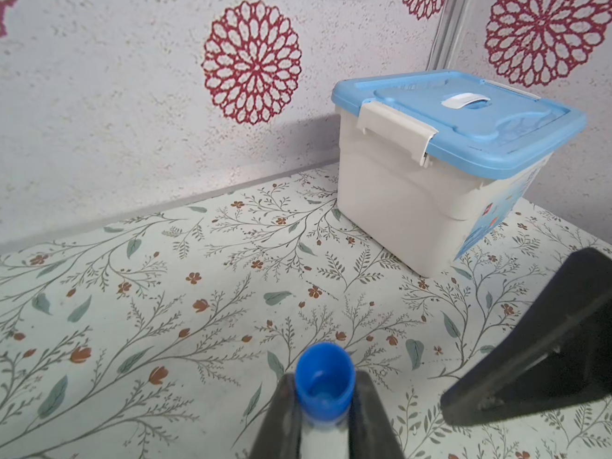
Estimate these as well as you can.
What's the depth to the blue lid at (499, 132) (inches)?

14.2 inches

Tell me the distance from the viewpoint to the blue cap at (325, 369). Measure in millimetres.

86 millimetres

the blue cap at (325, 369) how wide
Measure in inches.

0.6 inches

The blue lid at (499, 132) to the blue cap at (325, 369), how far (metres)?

0.361 metres

